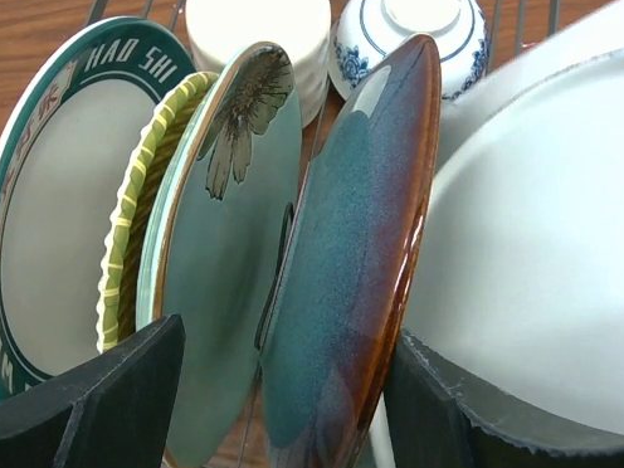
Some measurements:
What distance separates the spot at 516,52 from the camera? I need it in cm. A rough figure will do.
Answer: about 40cm
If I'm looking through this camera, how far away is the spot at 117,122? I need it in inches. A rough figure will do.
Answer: about 9in
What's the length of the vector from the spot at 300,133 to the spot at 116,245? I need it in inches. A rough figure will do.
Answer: about 7in
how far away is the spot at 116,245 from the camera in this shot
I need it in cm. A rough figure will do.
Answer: about 15cm
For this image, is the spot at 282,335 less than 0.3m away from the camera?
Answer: yes
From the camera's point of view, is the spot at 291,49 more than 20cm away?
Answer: yes
